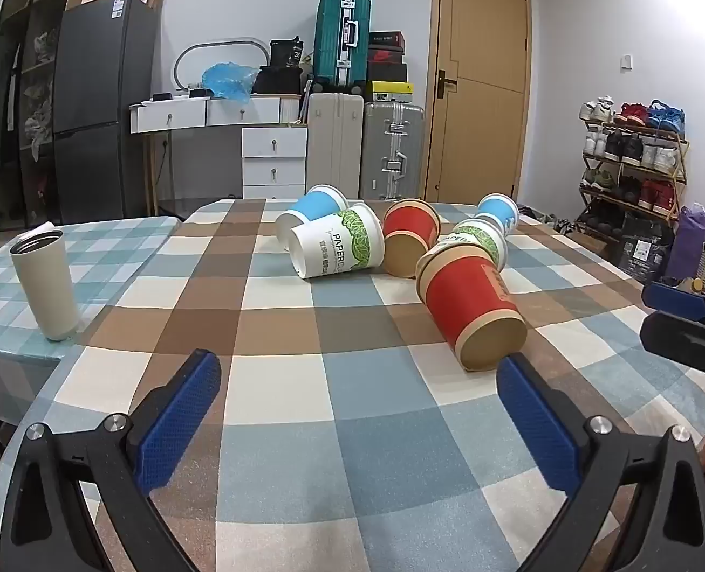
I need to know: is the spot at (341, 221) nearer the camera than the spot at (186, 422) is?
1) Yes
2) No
2
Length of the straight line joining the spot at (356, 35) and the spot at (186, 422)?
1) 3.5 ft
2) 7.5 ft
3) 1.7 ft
2
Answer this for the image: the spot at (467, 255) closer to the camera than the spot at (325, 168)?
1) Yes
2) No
1
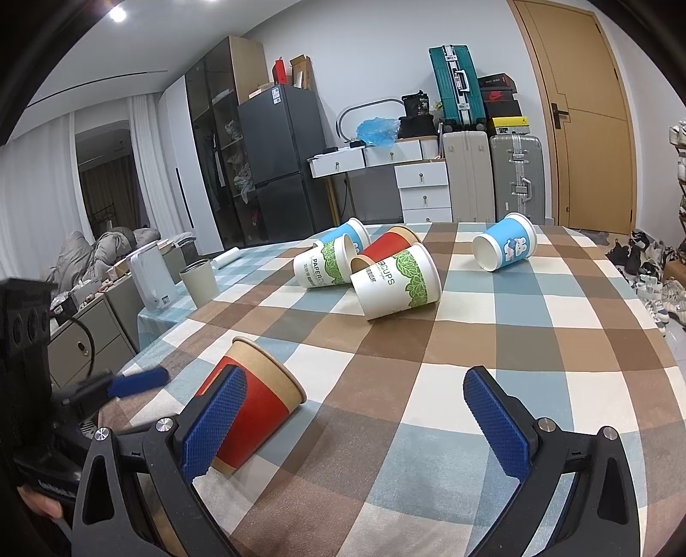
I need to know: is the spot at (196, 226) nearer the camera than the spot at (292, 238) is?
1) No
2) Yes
1
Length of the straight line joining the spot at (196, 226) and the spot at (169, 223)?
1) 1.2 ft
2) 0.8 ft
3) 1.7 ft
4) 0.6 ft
3
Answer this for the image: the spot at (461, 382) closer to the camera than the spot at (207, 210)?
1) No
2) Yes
2
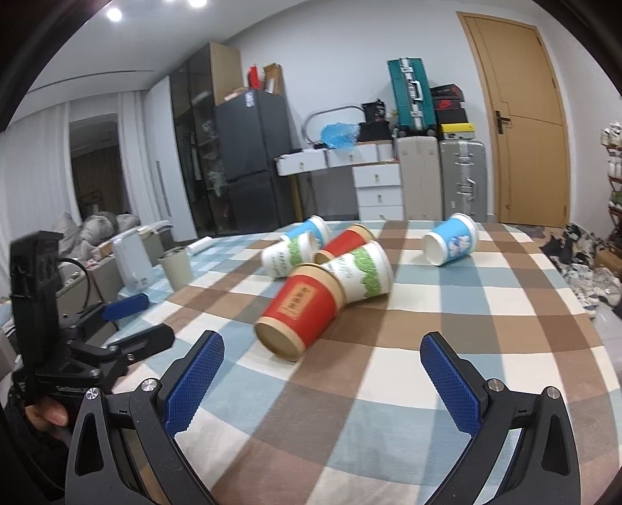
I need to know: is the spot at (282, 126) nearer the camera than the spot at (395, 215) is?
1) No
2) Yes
1
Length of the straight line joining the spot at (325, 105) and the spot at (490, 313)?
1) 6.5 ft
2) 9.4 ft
2
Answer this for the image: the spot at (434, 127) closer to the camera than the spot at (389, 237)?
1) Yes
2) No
2
